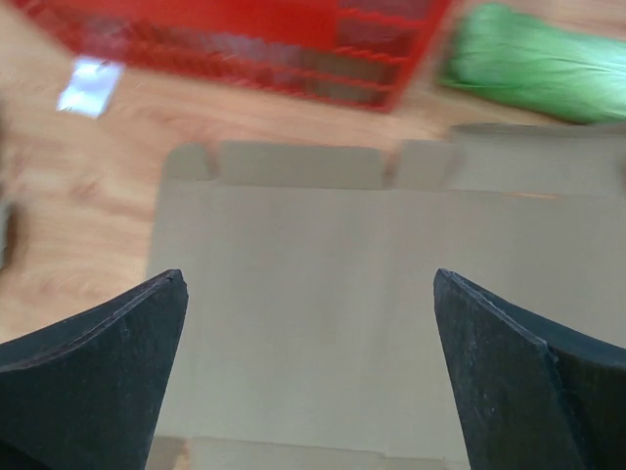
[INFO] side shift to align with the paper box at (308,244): 0.5 cm to the right
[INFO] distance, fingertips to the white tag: 44.4 cm
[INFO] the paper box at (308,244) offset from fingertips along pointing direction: 18.3 cm
